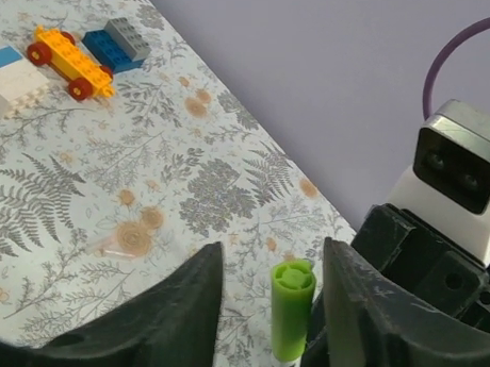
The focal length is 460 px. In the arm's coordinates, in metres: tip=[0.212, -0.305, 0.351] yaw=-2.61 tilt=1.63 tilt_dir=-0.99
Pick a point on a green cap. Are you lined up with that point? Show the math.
Green cap: at (294, 281)
Where the gripper would land if lowered straight down: below the image
Gap right in the image ~ -0.006 m
Gap up in the image ~ -0.023 m (measured parallel to the ground, though from here the point appears above the landing spot)
Image right, in the arm's axes = (cos(yaw), sin(yaw)) = (cos(-2.61), sin(-2.61)) = (-0.862, -0.507)
Image up, in the arm's axes = (-sin(yaw), cos(yaw)) = (0.507, -0.862)
Move = gap right * image right + gap up * image up = -0.006 * (-0.862, -0.507) + (-0.023) * (0.507, -0.862) = (-0.006, 0.023) m
New position = tip + move = (0.212, -0.305) + (-0.006, 0.023) = (0.206, -0.282) m
Distance to move = sqrt((-0.006)**2 + 0.023**2) = 0.024 m
Lined up (within 0.02 m)? 0.024 >= 0.02, so no
